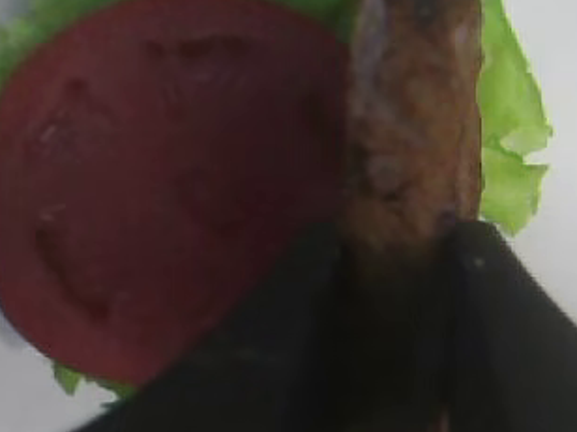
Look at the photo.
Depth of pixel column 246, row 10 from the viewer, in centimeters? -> It's 17.8 cm away.
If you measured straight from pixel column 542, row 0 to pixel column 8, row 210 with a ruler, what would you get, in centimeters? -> I get 13.1 cm.
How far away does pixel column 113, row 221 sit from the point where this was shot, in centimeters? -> That's 18.1 cm.
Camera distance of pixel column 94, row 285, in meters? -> Pixel column 94, row 285 sits about 0.182 m away.
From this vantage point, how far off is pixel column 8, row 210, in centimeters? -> That's 17.9 cm.
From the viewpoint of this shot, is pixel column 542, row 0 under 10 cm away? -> No.
